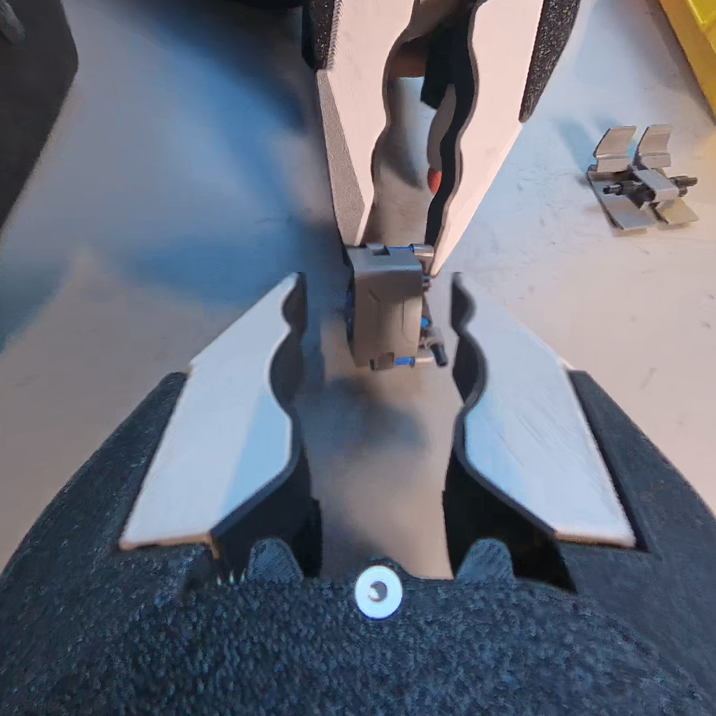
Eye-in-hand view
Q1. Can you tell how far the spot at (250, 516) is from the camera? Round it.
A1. ~7 centimetres

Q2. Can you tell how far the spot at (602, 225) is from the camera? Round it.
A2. ~21 centimetres

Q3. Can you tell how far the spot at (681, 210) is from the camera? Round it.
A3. ~22 centimetres

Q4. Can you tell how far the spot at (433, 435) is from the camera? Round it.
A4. ~17 centimetres

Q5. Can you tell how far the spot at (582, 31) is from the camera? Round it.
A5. ~27 centimetres

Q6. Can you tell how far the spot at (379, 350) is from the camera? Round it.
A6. ~15 centimetres

